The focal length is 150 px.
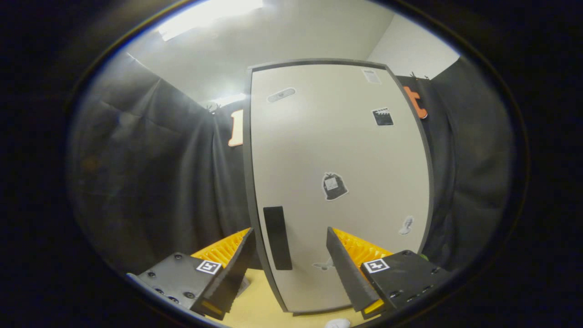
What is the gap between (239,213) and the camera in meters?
0.766

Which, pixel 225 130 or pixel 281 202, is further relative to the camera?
pixel 225 130

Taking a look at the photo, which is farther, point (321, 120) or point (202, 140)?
point (202, 140)

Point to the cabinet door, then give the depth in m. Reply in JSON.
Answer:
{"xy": [339, 182], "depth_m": 0.212}

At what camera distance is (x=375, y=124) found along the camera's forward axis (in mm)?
221

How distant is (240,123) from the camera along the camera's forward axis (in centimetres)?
83.5

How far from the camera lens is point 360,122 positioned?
0.223 meters

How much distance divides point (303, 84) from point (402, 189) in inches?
11.10

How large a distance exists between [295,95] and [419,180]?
11.41 inches

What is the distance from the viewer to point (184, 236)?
493mm

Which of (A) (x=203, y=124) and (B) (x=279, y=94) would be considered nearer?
(B) (x=279, y=94)

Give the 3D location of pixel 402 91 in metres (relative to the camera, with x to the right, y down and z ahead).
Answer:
(0.245, -0.207, 0.229)

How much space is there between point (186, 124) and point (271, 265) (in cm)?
87.7

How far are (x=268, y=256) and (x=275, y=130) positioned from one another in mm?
235

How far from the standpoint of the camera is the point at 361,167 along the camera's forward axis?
213 mm

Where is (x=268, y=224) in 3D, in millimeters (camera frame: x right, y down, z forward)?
(-41, 95, 209)

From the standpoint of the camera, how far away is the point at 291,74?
24.9 cm

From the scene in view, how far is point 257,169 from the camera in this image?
0.222 m
